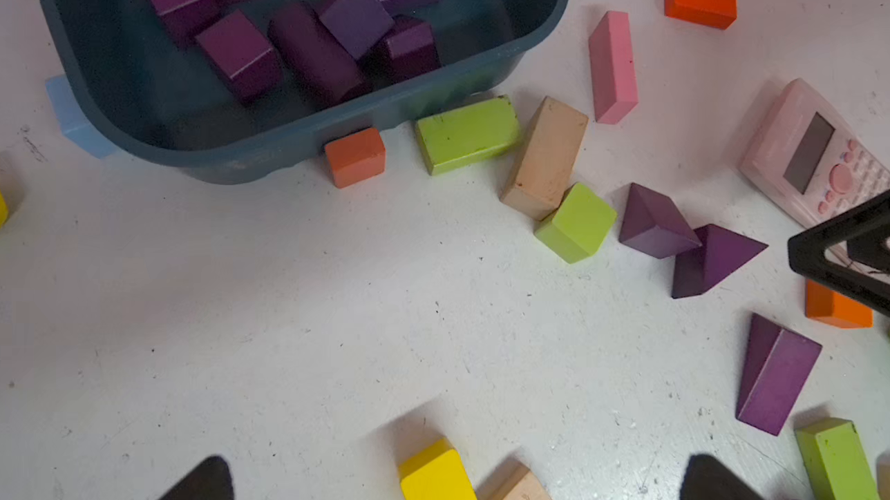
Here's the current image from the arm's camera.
Question: Turning the photo 90 degrees so its right edge becomes the bottom, would the green block near (843, 483) be above or below the gripper?
Answer: below

Question: To swap the green block near (843, 483) and the yellow cube near (433, 478), which way should someone at the camera slide the yellow cube near (433, 478), left or right?
Answer: right

Question: Moving from the green cube near (575, 227) to the yellow cube near (433, 478), does the horizontal pixel coordinate increase?
Answer: no

Question: Is the gripper's horizontal pixel coordinate larger or smaller than the green cube near (575, 227)'s, when x is measured from the right edge of the camera image?
Answer: larger

